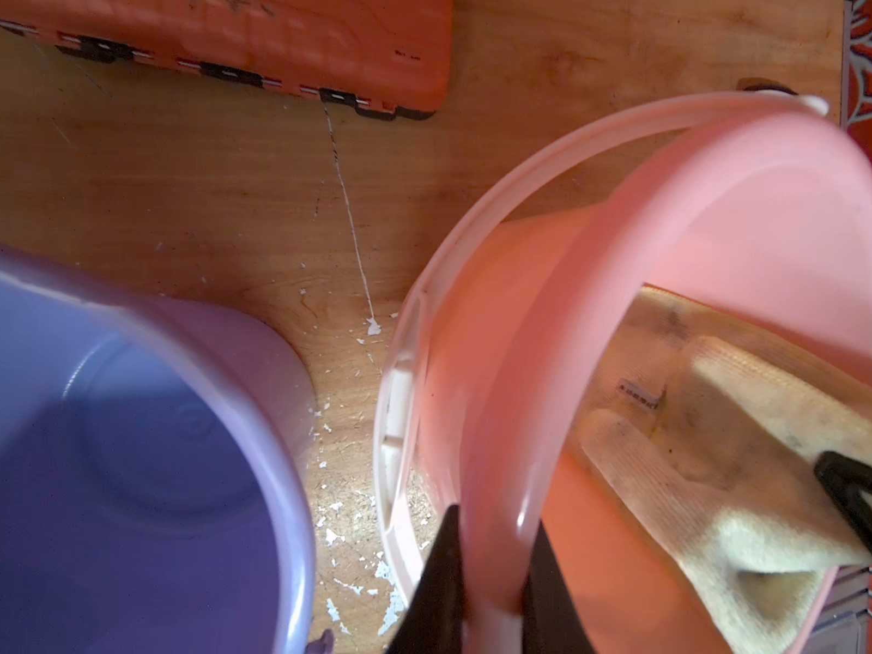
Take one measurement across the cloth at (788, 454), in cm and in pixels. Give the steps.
True span ~ 13.0 cm
Opposite edges: (708, 613), (834, 367)
Span in the image = sqrt((834 - 708)**2 + (613 - 367)**2) = 276 px
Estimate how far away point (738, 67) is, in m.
0.392
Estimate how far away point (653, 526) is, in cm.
19.4
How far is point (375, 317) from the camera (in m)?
0.298
